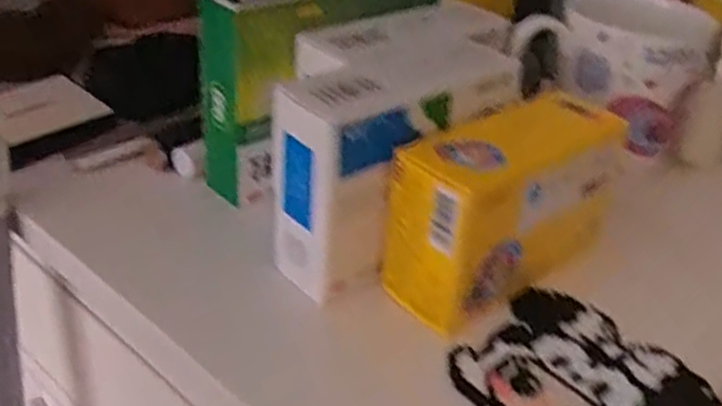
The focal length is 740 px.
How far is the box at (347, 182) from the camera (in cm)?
36.0
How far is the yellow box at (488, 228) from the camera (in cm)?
35.4
